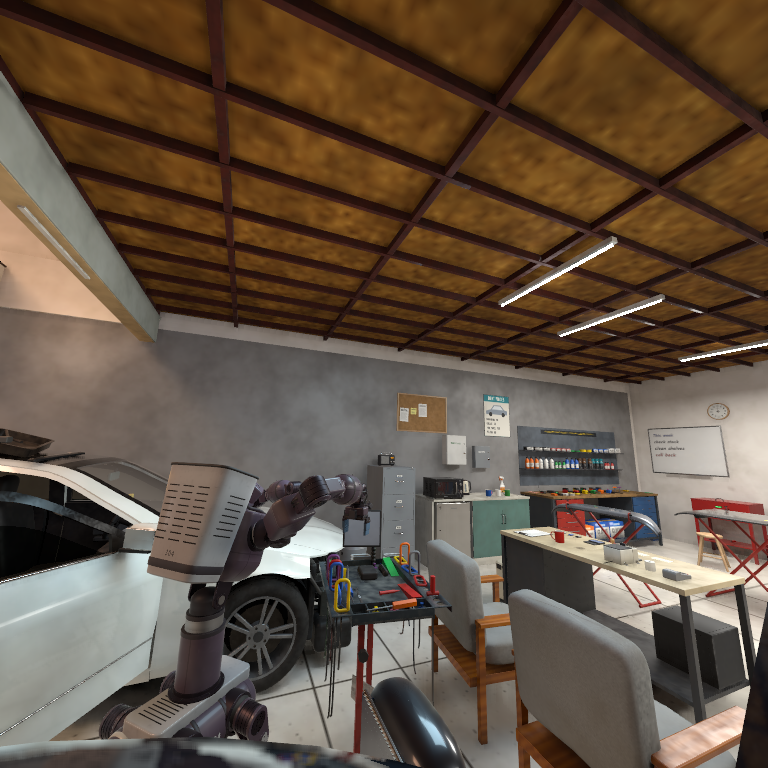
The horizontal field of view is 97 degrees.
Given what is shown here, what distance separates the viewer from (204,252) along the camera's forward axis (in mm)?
2929

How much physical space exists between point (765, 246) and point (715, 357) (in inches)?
138.75

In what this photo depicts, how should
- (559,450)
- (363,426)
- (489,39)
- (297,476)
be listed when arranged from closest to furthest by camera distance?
(489,39)
(297,476)
(363,426)
(559,450)

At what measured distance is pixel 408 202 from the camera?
2272 millimetres

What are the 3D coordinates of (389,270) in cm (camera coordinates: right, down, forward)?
(5.1, -105.9, 313.3)

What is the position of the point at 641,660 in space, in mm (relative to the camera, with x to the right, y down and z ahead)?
(883, 948, 1152)

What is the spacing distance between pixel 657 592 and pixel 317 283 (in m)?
5.215

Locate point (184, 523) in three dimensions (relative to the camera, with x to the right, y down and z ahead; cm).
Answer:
(-75.7, 53.0, 127.5)

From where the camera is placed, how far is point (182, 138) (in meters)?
1.847

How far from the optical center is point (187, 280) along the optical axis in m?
3.380

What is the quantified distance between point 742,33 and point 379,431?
14.968 ft

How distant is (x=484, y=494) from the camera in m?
5.318

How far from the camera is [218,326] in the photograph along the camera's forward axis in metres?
4.495

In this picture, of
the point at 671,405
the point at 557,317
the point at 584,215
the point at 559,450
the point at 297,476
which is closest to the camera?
the point at 584,215

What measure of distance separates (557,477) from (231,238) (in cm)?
640.1

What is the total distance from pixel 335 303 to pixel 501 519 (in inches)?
152.00

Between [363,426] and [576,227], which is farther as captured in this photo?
[363,426]

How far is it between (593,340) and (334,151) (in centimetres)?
448.4

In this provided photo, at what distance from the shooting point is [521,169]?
198.3cm

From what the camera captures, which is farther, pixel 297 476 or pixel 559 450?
pixel 559 450

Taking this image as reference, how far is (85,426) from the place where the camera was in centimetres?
377.4

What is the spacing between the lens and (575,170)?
6.494 ft

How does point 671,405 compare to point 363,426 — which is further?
point 671,405
